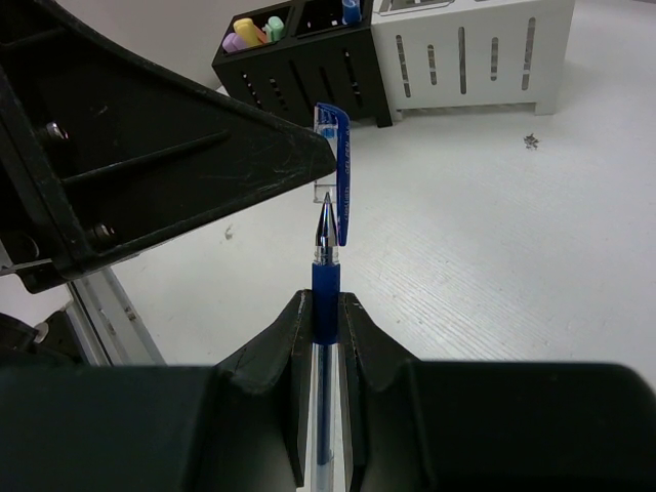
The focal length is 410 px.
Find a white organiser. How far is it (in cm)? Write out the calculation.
Pixel: (456, 51)
Opposite edges: (378, 57), (563, 57)
Apparent span = 563 − 378 = 185 px
True span ≈ 17.9 cm
Distance = focal length × true span ÷ apparent span = 410 × 17.9 ÷ 185 = 39.7 cm
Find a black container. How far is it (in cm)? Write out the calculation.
Pixel: (322, 62)
Opposite edges: (212, 63), (377, 63)
Apparent span = 377 − 212 = 165 px
True span ≈ 18.7 cm
Distance = focal length × true span ÷ apparent span = 410 × 18.7 ÷ 165 = 46.5 cm
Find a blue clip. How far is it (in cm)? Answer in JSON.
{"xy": [331, 112], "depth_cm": 13.9}
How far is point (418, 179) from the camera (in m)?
0.447
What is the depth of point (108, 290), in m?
0.501
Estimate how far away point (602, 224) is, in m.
0.356
